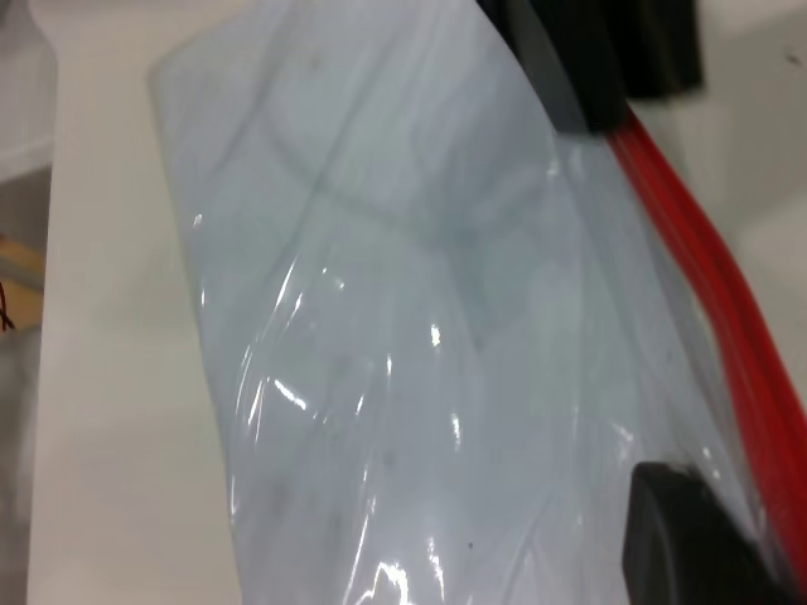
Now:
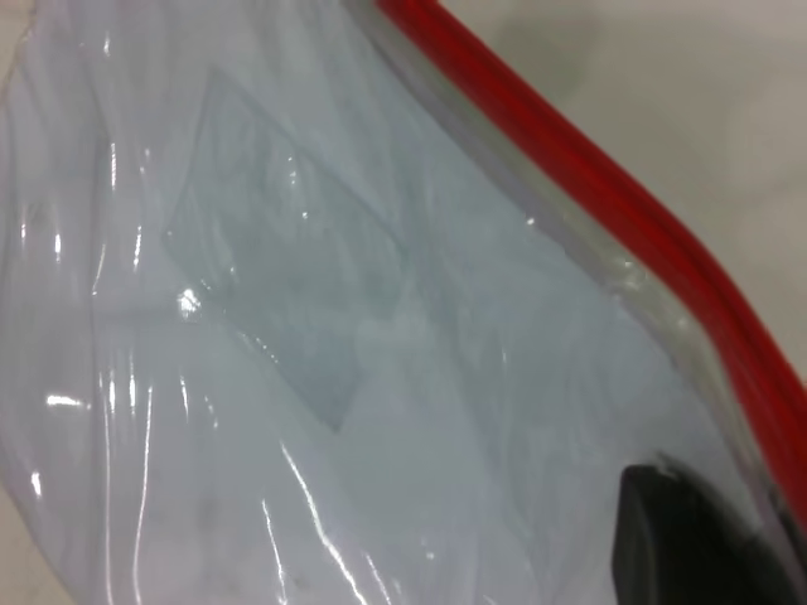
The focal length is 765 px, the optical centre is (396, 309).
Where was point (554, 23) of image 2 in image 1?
out of view
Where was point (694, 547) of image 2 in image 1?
on the gripper
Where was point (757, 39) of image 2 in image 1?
out of view
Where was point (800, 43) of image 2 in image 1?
out of view
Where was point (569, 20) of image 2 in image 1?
out of view
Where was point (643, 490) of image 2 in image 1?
on the gripper
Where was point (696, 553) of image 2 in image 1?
on the gripper
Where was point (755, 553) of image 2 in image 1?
on the gripper
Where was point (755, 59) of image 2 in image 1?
out of view
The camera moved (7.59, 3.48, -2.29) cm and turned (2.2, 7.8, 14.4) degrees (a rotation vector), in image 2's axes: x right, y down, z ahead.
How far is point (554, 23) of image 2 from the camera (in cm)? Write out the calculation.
In image 1: out of view, so can't triangulate
Depth by eye ≈ 26.2 cm
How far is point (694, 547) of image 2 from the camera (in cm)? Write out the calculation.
In image 1: it moves with the camera, so can't triangulate
Depth by eye ≈ 9.7 cm
